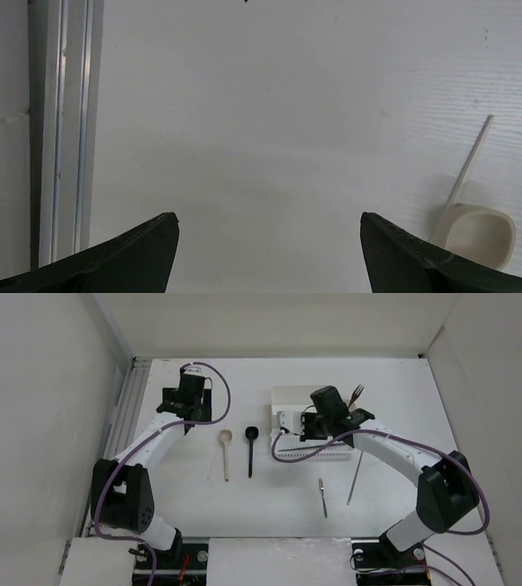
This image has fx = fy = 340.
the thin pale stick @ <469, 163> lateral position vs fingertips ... 13.7 cm to the right.
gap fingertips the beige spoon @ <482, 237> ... 16.5 cm.
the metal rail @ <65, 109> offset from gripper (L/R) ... 20.6 cm to the left.
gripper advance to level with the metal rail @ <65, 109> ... 18.5 cm.
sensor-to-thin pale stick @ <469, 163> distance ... 23.2 cm.
